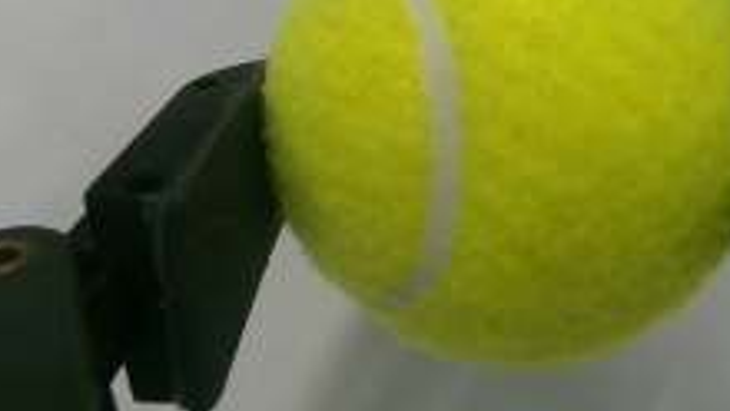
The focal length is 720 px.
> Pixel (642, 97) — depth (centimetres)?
Seen from the camera, pixel (642, 97) lies at a depth of 7.8cm.
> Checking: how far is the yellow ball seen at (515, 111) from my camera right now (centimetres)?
From the lens, the yellow ball seen at (515, 111) is about 7.9cm away.
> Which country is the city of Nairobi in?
Nairobi is in Kenya.
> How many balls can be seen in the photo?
Just one
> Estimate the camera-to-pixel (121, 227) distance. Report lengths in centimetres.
Pixel (121, 227) sits 7.8cm from the camera.
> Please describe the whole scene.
A bright yellow-green tennis ball with a pale curved seam fills much of the right side of the view. A dark gripper finger reaches in from the left and meets the edge of the ball. Behind them is a plain light grey surface with a soft shadow.
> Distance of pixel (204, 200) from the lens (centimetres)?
The depth of pixel (204, 200) is 8.5cm.
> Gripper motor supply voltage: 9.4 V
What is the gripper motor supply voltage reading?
9.4 V
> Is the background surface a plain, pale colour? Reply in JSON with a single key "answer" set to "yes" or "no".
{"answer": "yes"}
